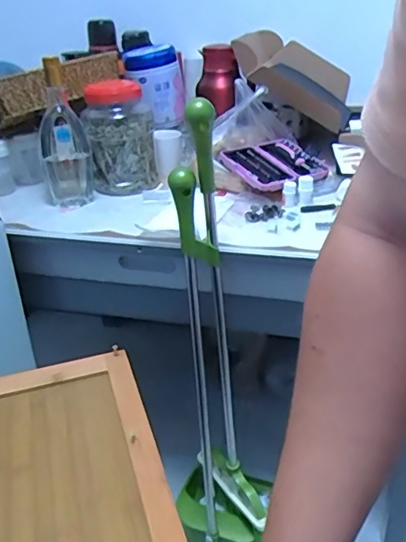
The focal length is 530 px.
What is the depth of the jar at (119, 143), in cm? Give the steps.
Opposite edges: (108, 79), (133, 194)
True span ≈ 24.8 cm
Apparent span = √((133 − 108)² + (194 − 79)²) = 118 px
Depth = focal length × true span / apparent span = 530 × 24.8 / 118 = 111.4 cm
